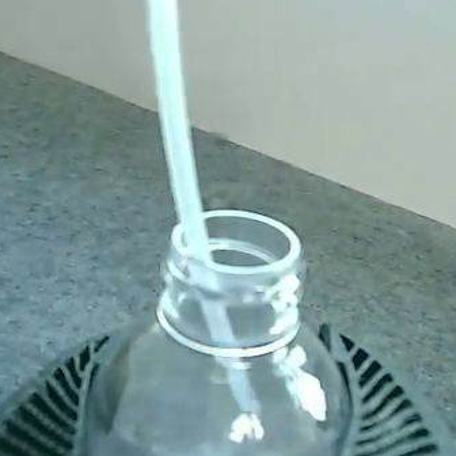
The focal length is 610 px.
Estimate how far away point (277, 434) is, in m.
0.097
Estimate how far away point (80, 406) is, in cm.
10.2
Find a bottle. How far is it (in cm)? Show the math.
Pixel: (212, 436)
Opposite edges: (92, 381), (342, 381)
Size in pixels = 342 - 92 = 250 px
True size ≈ 4.3 cm
Depth = focal length * true size / size in pixels = 610 * 4.3 / 250 = 10.5 cm
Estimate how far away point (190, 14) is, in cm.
51.5
